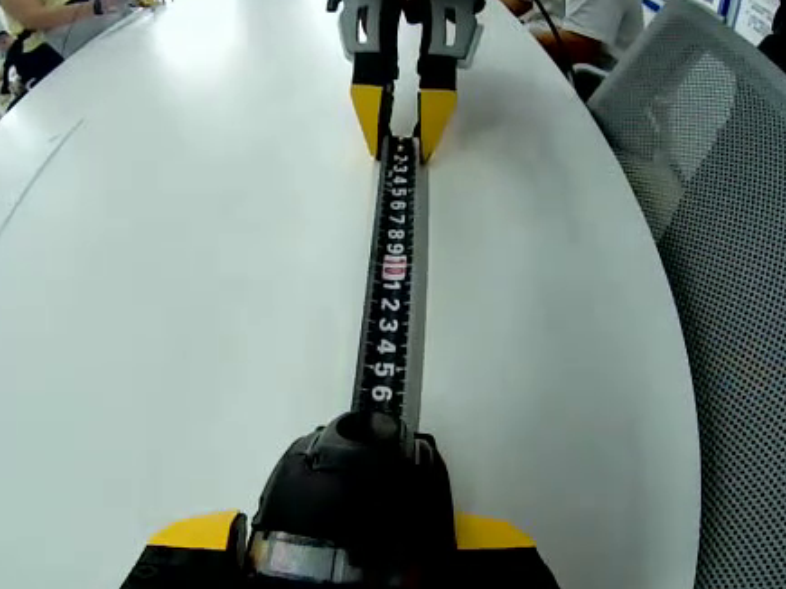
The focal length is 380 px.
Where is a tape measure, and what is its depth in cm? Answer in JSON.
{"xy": [389, 371], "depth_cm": 16.4}
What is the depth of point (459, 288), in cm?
18.5
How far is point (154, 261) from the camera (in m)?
0.216
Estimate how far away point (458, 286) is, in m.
0.186
